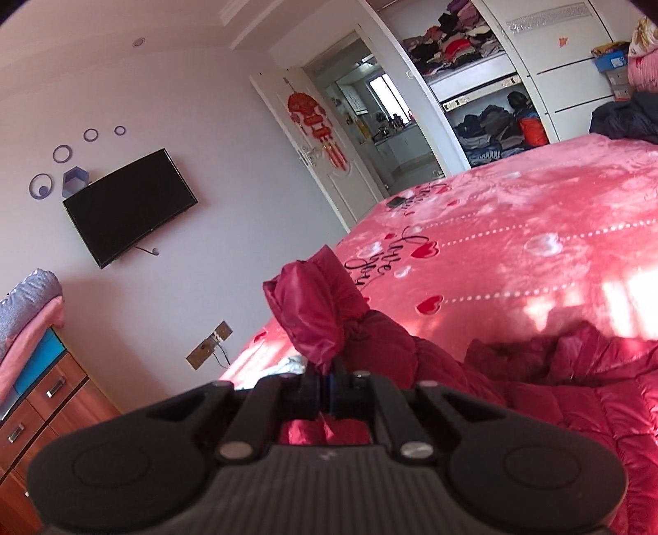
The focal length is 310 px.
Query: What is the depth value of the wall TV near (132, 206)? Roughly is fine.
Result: 139 cm
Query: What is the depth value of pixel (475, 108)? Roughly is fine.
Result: 206 cm
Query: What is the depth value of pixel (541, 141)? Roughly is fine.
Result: 170 cm
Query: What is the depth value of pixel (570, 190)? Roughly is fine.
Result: 58 cm
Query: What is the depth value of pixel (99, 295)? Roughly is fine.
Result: 128 cm
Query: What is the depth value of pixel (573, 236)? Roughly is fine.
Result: 44 cm
